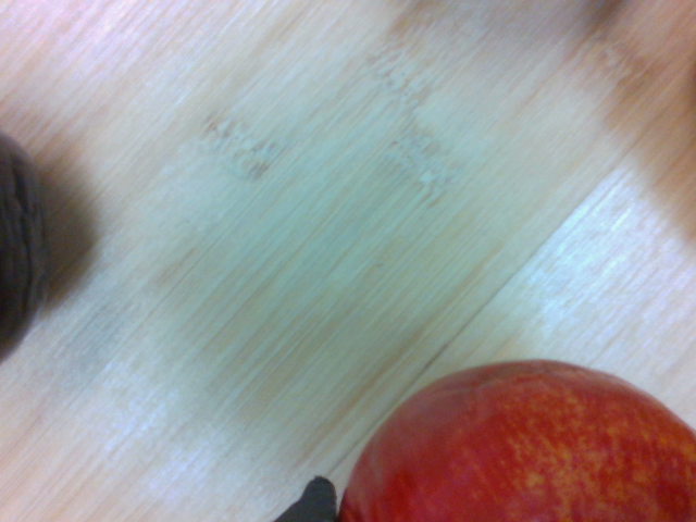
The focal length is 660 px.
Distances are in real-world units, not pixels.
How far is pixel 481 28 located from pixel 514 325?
0.080m

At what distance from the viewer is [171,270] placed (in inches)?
6.81

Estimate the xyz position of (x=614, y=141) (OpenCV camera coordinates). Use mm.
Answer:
(72, -31, 180)

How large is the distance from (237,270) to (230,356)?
23mm

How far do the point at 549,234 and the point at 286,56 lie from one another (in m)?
0.085

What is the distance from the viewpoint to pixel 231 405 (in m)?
0.176

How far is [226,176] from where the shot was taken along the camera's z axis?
17.3 cm

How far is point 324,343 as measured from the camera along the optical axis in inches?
6.97

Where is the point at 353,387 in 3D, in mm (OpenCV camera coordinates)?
(1, 36, 178)

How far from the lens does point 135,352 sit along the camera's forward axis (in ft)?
0.569

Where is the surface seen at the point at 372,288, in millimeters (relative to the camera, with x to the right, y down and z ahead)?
(6, 9, 177)

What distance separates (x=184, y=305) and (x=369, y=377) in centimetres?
5.3

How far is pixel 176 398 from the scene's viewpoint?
0.175 meters

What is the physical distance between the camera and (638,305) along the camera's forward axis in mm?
183

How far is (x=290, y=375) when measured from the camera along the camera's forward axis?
6.97 inches

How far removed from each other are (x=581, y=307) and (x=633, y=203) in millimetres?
31

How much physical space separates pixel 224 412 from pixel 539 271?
3.66 inches

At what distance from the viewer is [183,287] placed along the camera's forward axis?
174 millimetres
